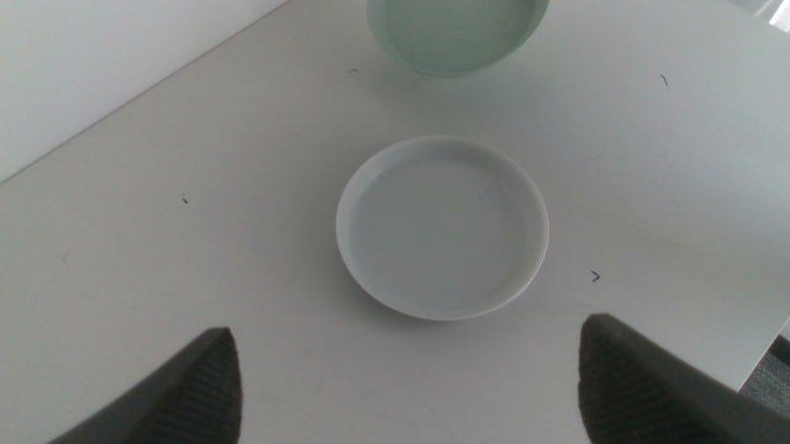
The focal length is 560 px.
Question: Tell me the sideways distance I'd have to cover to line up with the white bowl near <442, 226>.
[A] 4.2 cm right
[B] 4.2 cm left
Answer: A

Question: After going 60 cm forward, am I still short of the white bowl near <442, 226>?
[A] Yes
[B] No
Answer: B

